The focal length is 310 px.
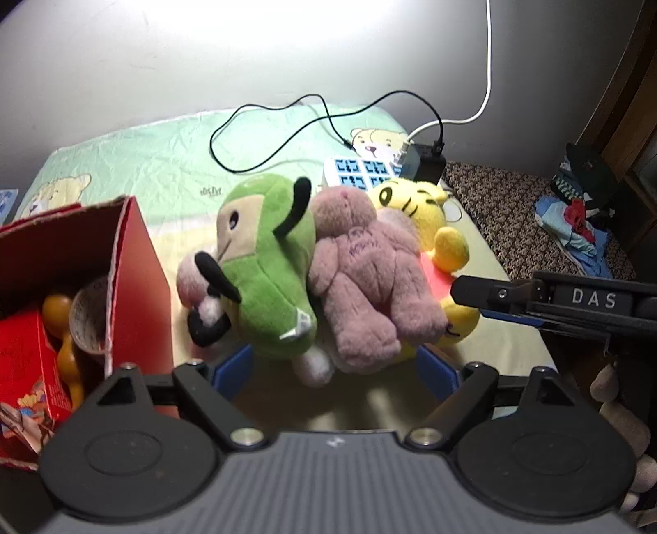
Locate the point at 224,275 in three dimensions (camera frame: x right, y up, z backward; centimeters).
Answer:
(-6.5, -0.2, -16.7)

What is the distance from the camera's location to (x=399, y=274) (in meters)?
0.224

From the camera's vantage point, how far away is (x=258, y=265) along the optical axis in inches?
6.96

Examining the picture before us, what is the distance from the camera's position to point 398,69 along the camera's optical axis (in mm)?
549

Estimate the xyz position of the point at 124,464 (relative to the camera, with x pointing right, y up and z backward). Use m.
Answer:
(-0.042, -0.038, -0.040)

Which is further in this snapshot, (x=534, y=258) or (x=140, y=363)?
(x=534, y=258)

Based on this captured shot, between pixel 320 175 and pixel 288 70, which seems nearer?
pixel 320 175

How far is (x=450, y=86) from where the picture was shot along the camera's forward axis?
24.04 inches

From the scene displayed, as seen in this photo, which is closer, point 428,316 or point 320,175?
point 428,316

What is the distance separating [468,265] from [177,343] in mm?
354

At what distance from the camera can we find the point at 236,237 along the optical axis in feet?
0.610

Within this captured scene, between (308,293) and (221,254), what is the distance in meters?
0.068

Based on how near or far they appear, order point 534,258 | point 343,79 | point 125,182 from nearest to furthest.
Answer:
1. point 125,182
2. point 343,79
3. point 534,258

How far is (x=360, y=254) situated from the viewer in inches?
8.78

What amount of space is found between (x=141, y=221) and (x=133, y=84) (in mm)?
427

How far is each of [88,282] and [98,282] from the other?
11mm

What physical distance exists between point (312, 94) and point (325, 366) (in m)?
0.507

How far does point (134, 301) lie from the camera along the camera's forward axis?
0.172 m

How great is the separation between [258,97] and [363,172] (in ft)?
1.025

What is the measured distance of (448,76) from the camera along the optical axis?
1.918 ft

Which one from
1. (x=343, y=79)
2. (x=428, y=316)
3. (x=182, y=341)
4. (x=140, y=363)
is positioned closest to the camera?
(x=140, y=363)

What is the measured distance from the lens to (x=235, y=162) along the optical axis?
1.391 feet

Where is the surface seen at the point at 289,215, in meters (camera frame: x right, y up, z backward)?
(-0.030, 0.034, -0.179)
